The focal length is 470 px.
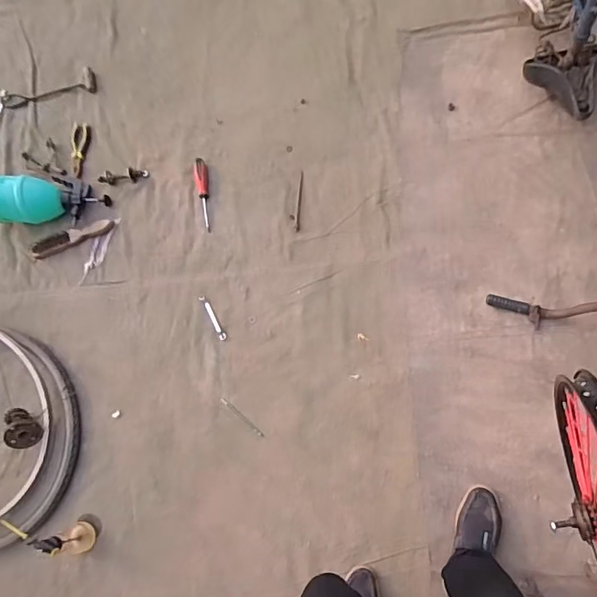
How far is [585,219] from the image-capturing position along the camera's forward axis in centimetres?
116.4

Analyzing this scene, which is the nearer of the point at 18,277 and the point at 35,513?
the point at 35,513

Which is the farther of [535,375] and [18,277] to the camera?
[18,277]

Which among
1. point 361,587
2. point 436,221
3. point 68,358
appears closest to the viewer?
point 361,587

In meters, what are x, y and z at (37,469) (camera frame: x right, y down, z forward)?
(-0.699, 0.480, 1.300)

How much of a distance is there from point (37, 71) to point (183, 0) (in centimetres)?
45.1

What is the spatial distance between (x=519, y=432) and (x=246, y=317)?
0.767 meters

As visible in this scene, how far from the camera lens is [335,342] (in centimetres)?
121.6

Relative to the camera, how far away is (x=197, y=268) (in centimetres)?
137.1

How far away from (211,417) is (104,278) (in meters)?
0.495

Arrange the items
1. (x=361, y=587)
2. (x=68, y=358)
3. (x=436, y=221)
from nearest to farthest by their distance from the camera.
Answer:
(x=361, y=587), (x=436, y=221), (x=68, y=358)

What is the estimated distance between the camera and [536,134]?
1249 millimetres

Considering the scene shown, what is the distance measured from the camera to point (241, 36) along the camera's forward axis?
1474 millimetres

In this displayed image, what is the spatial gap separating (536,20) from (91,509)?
5.505 ft

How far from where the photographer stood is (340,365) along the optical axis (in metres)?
1.199

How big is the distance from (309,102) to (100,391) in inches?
38.24

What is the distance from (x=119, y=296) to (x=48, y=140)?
0.473m

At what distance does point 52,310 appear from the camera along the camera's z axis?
1435 millimetres

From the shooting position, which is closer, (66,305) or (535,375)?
(535,375)

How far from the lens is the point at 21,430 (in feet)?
4.207

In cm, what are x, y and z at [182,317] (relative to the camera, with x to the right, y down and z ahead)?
(-30.4, 7.1, 133.7)

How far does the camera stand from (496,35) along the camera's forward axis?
132.5 centimetres

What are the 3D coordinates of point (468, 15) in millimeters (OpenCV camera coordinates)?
(459, -717, 1354)
